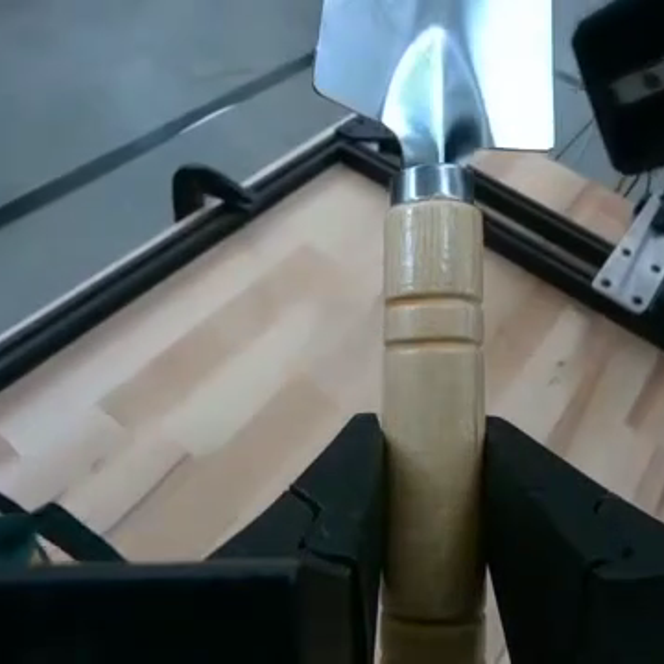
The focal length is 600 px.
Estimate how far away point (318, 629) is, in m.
0.040
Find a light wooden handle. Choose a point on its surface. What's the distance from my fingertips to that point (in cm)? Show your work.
Where the fingertips would meet: at (431, 442), depth ≈ 11.0 cm
Light wooden handle: at (434, 393), depth ≈ 9.4 cm
Forward = object depth − fingertip depth = 9.4 − 11.0 = -1.6 cm
Right of the fingertips ≈ -0.1 cm
Down from the fingertips ≈ -1.0 cm
Straight-line distance = √(forward² + right² + down²) = √((-1.6)² + (-0.1)² + (-1.0)²) = 1.9 cm
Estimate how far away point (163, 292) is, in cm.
47.7
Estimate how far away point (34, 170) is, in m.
1.872
